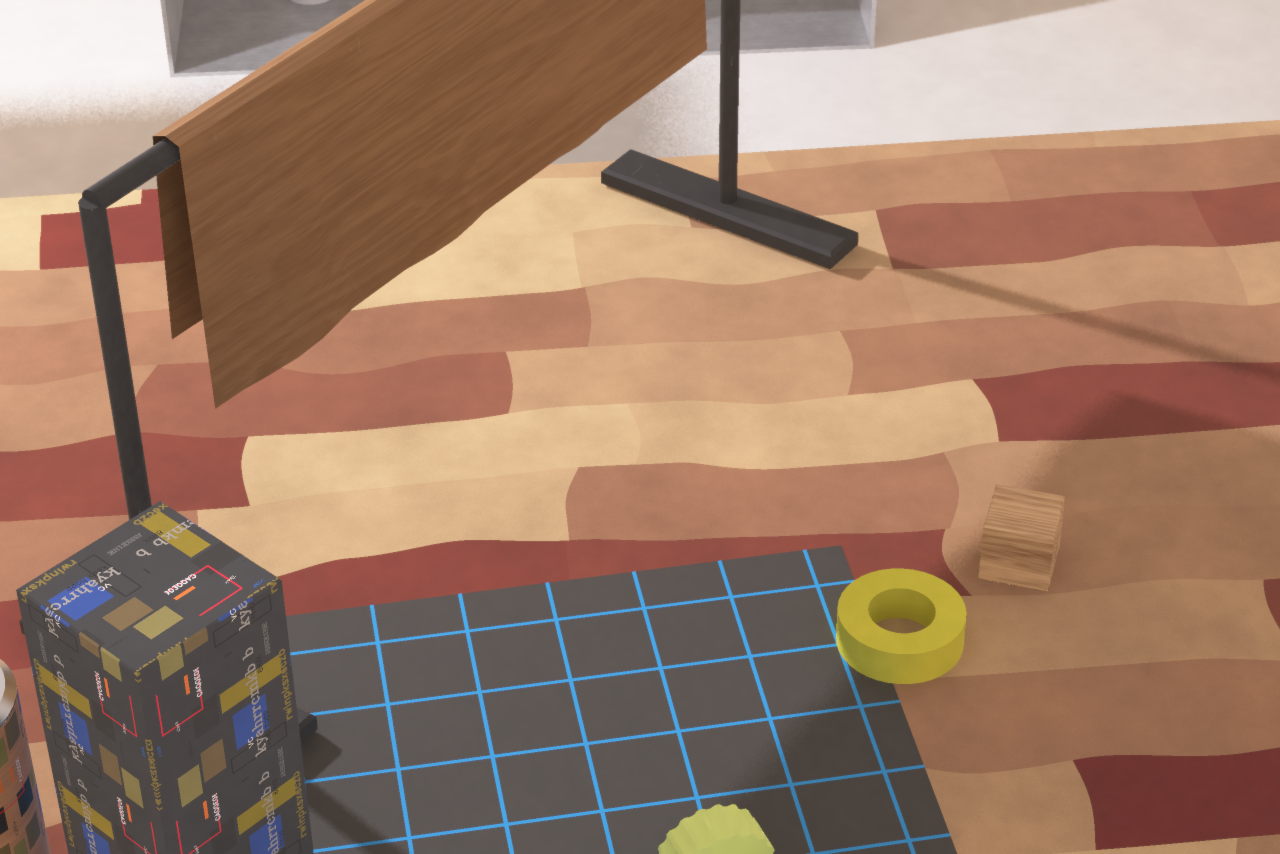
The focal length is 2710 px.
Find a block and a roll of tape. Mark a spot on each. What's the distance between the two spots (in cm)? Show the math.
Block: pixel (1021, 537), depth ~ 130.5 cm
Roll of tape: pixel (894, 648), depth ~ 126.2 cm
Gap in the image plane ~ 8.2 cm
Depth gap = 130.5 - 126.2 = 4.3 cm
Straight-line distance = sqrt(gap in the image plane**2 + depth gap**2) = sqrt(8.2**2 + 4.3**2) = 9.3 cm
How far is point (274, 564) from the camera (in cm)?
134.2
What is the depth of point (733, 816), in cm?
114.3
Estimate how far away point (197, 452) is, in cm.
141.3
